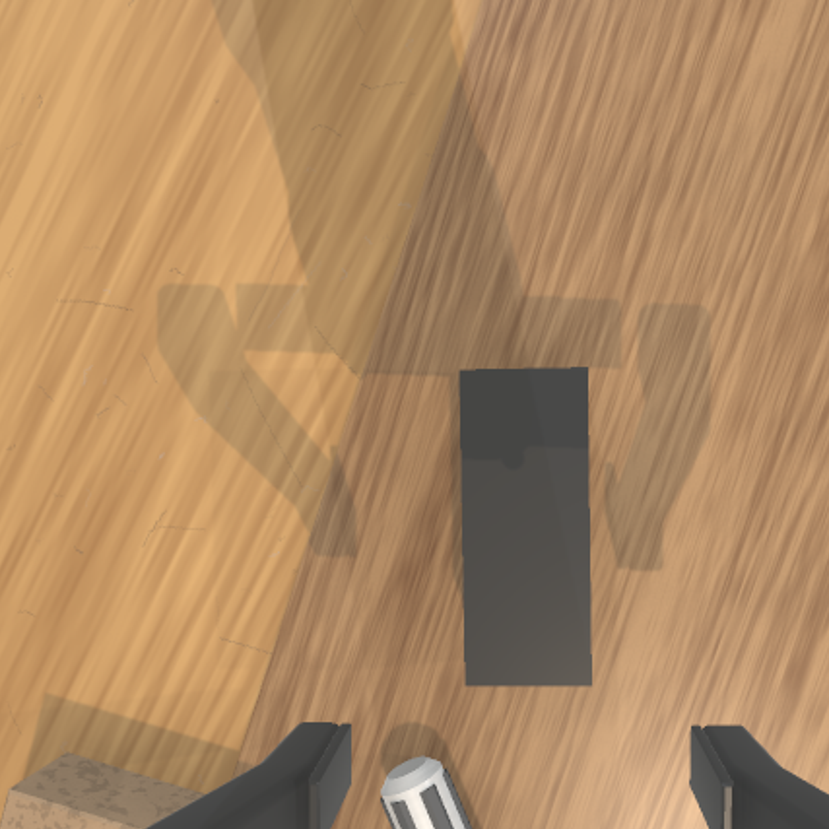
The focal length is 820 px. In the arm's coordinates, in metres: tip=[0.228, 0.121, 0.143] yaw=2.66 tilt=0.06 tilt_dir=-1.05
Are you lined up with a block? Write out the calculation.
Block: pixel (525, 527)
Spot straight below the gripper: (532, 670)
Error right in the picture: about -0.001 m
Error up in the picture: about 0.045 m
Picture right, in the arm's axes = (cos(yaw), sin(yaw)) = (cos(2.66), sin(2.66)) = (-0.886, 0.463)
Picture up, in the arm's axes = (-sin(yaw), cos(yaw)) = (-0.463, -0.886)
Move = error right * picture right + error up * picture up = -0.001 * (-0.886, 0.463) + 0.045 * (-0.463, -0.886) = (-0.020, -0.040) m
New position = tip + move = (0.228, 0.121) + (-0.020, -0.040) = (0.208, 0.081) m
Length of the move = sqrt((-0.020)^2 + (-0.040)^2) = 0.045 m
Lined up (within 0.02 m)? 0.045 >= 0.02, so no
